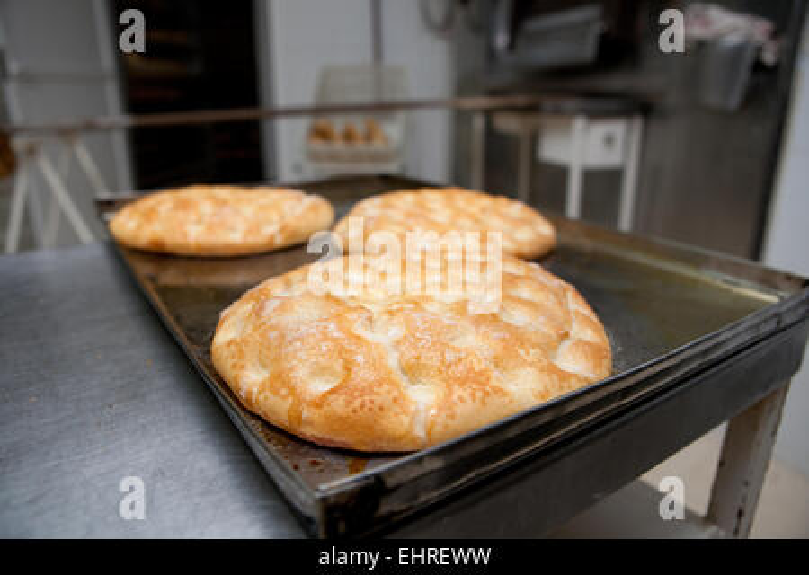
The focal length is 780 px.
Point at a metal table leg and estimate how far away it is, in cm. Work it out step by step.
Position in the image: (745, 464)
Endpoints: (723, 532), (782, 385)
Span in the image = √((782 − 723)² + (532 − 385)²) = 158 px
Physical span ≈ 13.7 cm
Distance from the camera = focal length × physical span / span in the image = 780 × 13.7 / 158 = 67.6 cm
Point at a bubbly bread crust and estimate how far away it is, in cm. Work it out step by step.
Position in the image: (405, 356)
Endpoints: (214, 363), (606, 349)
Span in the image = √((606 − 214)² + (363 − 349)²) = 392 px
Physical span ≈ 23.3 cm
Distance from the camera = focal length × physical span / span in the image = 780 × 23.3 / 392 = 46.4 cm
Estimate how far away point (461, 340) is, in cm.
47.3
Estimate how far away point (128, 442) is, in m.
0.439
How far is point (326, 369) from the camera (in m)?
0.452
